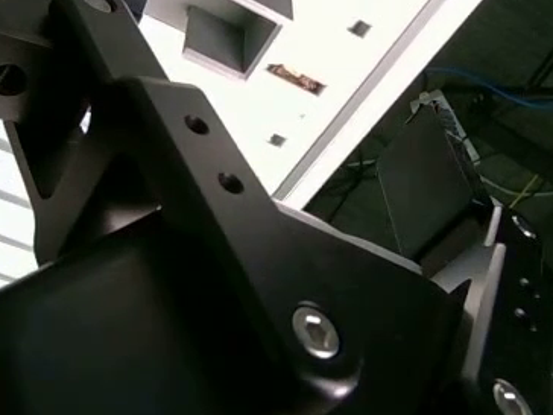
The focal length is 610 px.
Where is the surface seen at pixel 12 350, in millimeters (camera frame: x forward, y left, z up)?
(59, 26, -14)

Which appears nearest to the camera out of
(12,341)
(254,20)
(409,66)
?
(12,341)

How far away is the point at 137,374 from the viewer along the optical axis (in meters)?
0.07

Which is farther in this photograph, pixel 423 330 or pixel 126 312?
pixel 423 330

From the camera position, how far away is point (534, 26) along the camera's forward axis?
1.16 meters

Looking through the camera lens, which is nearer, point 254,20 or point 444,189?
point 444,189

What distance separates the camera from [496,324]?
0.306ft

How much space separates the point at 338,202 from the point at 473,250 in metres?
1.37

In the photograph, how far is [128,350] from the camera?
6.6 centimetres

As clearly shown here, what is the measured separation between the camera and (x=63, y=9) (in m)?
0.10

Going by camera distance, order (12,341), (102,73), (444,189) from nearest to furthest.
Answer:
1. (12,341)
2. (102,73)
3. (444,189)

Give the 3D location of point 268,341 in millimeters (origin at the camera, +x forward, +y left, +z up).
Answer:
(68, 1, -15)

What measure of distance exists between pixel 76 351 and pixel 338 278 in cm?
4.0

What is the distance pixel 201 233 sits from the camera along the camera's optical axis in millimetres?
77

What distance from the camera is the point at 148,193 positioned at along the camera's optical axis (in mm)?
92

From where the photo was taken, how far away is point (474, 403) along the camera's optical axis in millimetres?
78

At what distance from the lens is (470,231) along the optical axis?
13.0 centimetres

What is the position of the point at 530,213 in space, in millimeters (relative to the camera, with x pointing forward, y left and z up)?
(1530, -630, -13)

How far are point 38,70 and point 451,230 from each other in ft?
0.29

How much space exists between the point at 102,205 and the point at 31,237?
323 millimetres

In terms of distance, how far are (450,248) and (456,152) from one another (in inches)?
0.98

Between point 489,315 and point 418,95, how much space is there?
1222 mm

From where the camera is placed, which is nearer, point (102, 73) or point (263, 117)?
point (102, 73)
